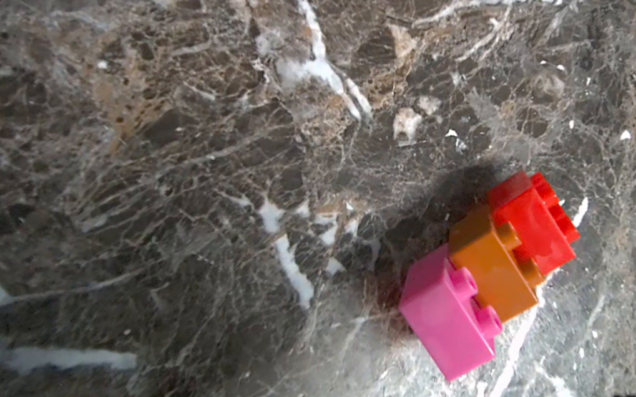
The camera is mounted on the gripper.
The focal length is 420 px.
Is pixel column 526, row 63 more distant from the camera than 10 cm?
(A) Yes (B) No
A
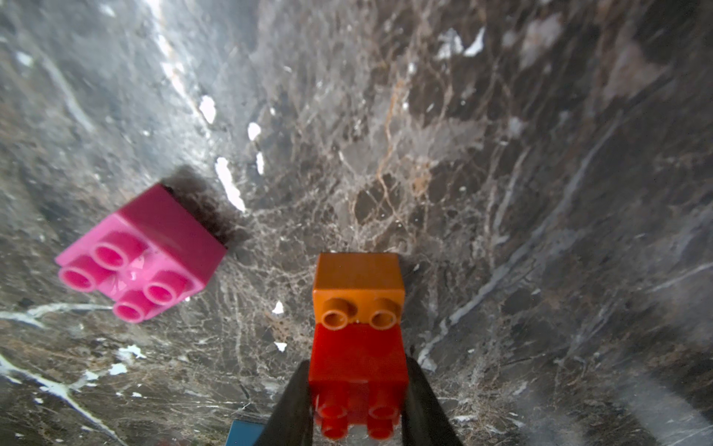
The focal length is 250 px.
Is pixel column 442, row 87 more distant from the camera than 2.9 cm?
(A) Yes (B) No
A
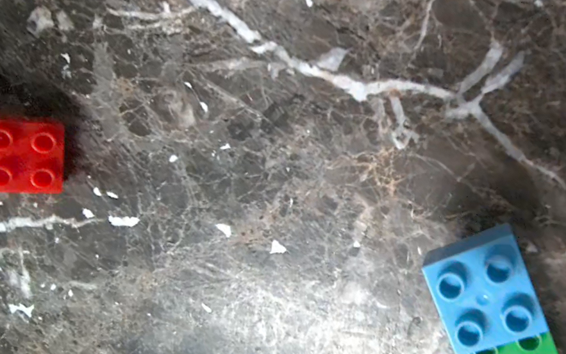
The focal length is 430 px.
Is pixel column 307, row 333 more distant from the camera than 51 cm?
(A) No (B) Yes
A
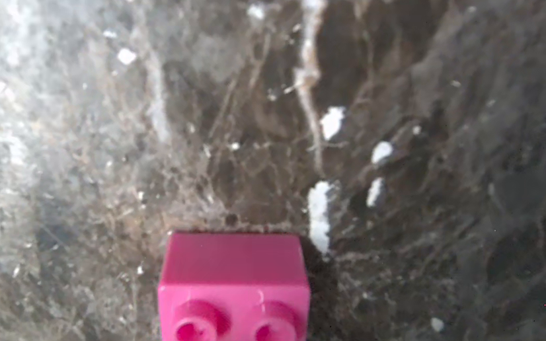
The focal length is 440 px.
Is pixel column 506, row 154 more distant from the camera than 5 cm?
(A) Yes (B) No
A
